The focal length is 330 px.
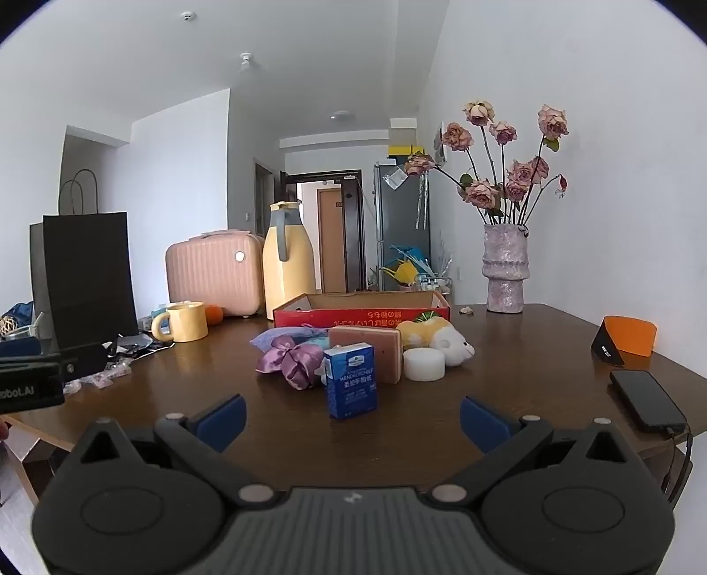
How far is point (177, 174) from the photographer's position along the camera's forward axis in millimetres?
2843

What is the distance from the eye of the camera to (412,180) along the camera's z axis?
320.5cm

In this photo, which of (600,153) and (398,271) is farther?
(398,271)

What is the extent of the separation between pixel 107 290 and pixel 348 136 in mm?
4604

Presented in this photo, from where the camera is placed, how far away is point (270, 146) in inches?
160.35

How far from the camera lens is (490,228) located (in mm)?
817

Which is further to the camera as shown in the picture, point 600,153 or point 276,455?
point 600,153

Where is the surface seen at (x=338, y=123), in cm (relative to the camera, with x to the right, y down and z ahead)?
(-21.3, -270.5, 401.0)

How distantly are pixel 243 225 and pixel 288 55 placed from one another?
187.9 cm

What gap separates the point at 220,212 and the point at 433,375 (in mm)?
3055

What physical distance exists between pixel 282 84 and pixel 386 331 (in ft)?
11.291

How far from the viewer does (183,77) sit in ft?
7.139

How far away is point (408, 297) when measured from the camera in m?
0.806

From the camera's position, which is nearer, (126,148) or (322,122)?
(126,148)

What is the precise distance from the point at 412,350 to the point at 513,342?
0.249 metres

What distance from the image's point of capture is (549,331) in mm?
634

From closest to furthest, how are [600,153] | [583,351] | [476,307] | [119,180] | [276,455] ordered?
[276,455], [583,351], [600,153], [476,307], [119,180]

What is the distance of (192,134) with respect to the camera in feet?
9.014

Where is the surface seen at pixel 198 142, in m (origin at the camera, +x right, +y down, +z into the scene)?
(-1.593, -1.809, 2.764)

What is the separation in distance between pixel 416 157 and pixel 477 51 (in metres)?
1.176

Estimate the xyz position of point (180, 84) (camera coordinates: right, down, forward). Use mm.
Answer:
(-1700, -2297, 2286)

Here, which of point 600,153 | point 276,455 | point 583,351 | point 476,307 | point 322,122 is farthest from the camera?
point 322,122

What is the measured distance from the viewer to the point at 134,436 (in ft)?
0.256
